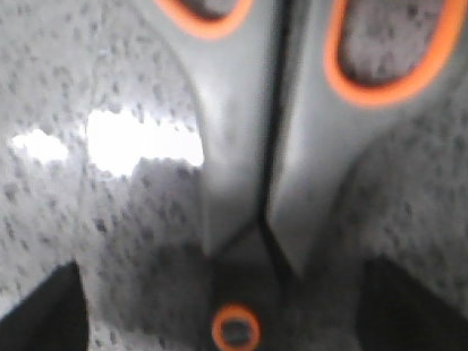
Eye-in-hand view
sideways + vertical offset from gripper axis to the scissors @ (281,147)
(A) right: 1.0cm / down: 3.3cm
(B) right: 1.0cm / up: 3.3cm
(B) right: 1.0cm / up: 3.3cm
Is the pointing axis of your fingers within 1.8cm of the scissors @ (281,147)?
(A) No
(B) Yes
(A) No
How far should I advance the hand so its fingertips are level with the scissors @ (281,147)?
0.7cm
